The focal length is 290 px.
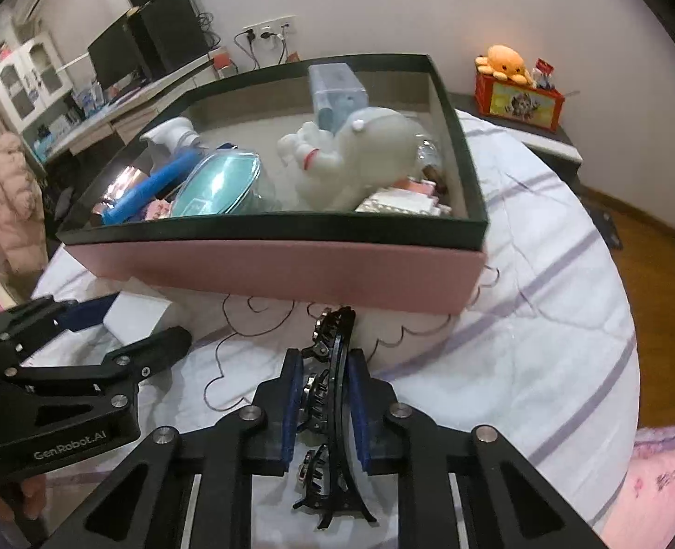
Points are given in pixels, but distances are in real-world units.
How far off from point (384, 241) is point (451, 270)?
28 millimetres

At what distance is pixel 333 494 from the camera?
8.4cm

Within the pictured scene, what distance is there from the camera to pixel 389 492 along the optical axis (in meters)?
0.085

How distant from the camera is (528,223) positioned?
0.146m

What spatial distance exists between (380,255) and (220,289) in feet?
0.304

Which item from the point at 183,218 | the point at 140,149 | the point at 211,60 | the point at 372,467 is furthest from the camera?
the point at 211,60

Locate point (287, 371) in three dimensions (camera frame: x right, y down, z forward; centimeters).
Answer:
(-1.8, 3.5, 9.7)

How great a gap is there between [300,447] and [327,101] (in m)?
0.177

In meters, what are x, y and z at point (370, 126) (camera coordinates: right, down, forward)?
(0.016, -0.069, 0.121)

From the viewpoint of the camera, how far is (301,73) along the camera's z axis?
0.784 ft

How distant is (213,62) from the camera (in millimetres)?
934

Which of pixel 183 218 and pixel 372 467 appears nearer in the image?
pixel 372 467

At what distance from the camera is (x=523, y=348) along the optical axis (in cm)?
10.8

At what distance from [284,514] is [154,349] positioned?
0.097 metres

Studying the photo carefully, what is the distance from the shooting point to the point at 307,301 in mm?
139

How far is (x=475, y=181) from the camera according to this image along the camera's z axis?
9.1 centimetres

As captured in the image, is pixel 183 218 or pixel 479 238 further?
pixel 183 218

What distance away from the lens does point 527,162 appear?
0.179 metres

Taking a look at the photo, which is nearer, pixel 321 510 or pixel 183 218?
pixel 321 510

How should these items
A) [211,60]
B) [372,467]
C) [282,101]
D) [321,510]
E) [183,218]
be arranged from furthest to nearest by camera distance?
[211,60] → [282,101] → [183,218] → [321,510] → [372,467]

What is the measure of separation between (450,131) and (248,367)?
0.531 feet

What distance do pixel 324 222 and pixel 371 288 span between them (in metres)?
0.038

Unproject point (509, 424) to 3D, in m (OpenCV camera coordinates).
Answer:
(0.072, 0.060, 0.091)
